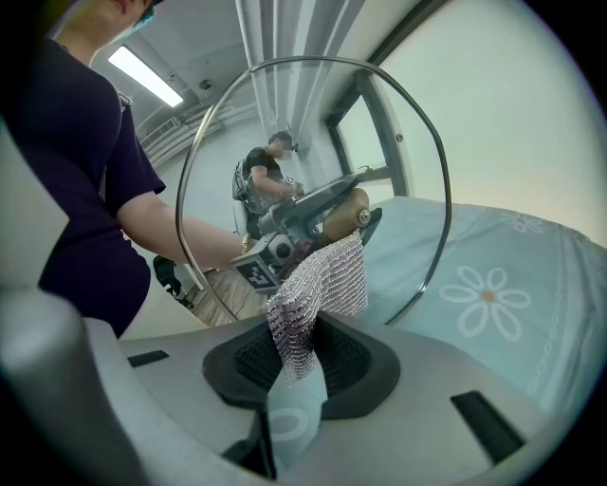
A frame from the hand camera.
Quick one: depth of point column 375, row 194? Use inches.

About 59.6 in from the camera.

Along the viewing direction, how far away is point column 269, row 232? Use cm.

It's about 18.6 cm away.

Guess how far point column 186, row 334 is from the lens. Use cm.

Roughly 5.5 cm from the viewpoint.

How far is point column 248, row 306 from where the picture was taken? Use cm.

Depth: 156.5 cm.

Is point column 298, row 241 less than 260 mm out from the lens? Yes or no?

Yes.

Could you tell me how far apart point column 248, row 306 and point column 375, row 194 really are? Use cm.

Around 199.2 cm, point to point.

